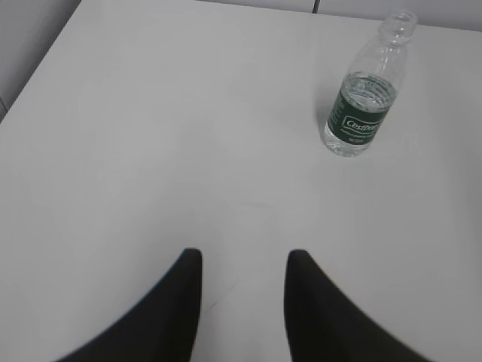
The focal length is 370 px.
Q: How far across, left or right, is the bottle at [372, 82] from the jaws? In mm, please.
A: right 131 mm
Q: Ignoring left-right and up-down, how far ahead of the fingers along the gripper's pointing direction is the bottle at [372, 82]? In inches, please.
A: 11.4 in
